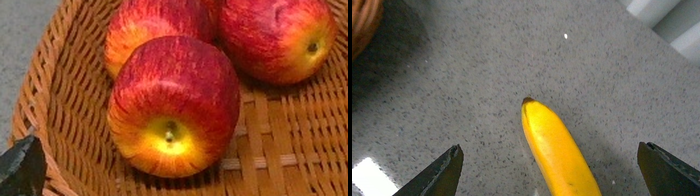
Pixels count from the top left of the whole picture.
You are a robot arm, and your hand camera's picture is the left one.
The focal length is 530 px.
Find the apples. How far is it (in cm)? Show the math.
Location: (174, 106)
Opposite edges: (148, 172), (201, 41)
Size in the image = sqrt((201 - 148)**2 + (172 - 41)**2) = 141 px
True size ~ 7.0 cm
Depth = focal length * true size / size in the image = 530 * 7.0 / 141 = 26.3 cm
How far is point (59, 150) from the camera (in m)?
0.238
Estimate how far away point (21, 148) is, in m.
0.090
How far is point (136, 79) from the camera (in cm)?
24.6
